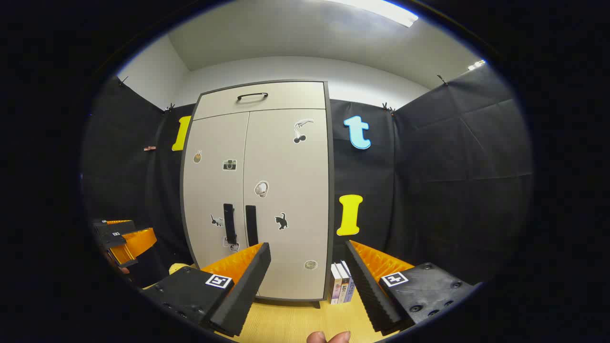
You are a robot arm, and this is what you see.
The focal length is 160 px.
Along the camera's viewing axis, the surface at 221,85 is 112 centimeters out.
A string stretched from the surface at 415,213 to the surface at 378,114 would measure 88 centimeters.
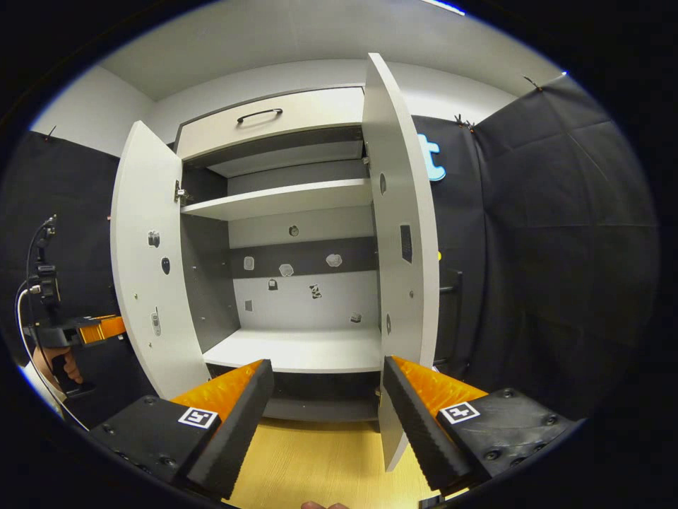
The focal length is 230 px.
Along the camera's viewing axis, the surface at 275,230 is 37 centimeters out.
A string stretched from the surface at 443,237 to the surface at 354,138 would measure 32 centimeters.
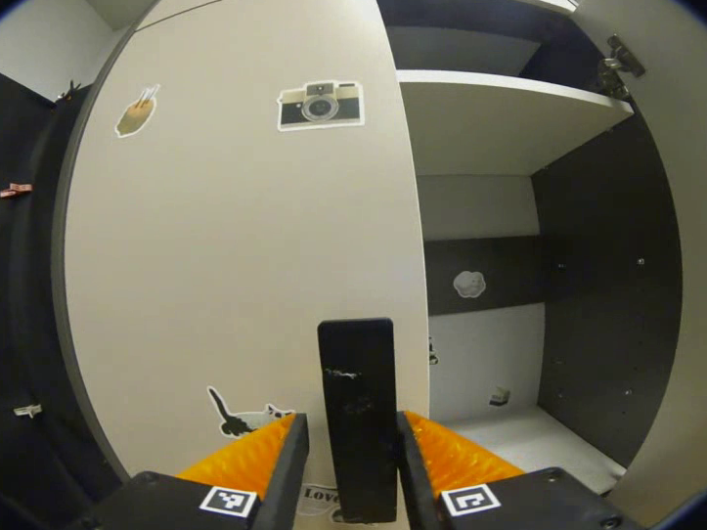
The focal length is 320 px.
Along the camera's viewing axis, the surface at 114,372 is 16 centimeters out.
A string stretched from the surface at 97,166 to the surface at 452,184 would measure 47 centimeters.
